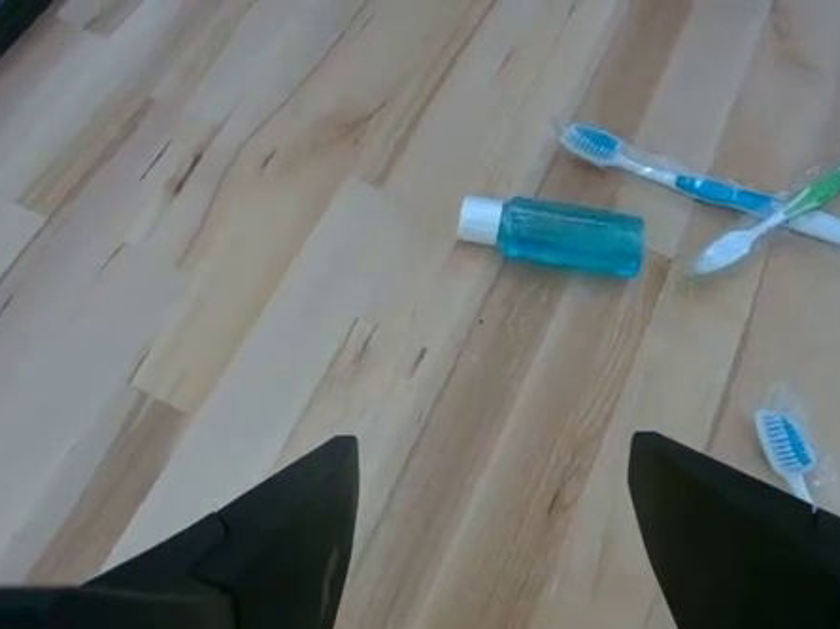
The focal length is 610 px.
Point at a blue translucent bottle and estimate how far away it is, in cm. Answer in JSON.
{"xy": [574, 237], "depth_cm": 29.8}
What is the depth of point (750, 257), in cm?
31.4
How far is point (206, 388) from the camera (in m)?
0.289
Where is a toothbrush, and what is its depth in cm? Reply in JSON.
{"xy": [595, 144], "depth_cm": 31.9}
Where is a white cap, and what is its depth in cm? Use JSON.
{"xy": [482, 208], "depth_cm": 30.2}
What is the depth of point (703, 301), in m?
0.306
